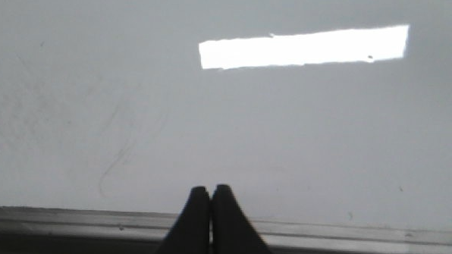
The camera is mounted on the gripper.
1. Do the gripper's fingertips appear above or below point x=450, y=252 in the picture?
above
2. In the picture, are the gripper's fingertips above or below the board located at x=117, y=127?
below
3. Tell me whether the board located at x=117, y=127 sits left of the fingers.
yes
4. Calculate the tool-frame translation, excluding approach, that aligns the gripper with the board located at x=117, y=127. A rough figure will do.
left by 0.07 m, then down by 0.05 m
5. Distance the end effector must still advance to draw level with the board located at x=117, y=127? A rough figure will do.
0.18 m
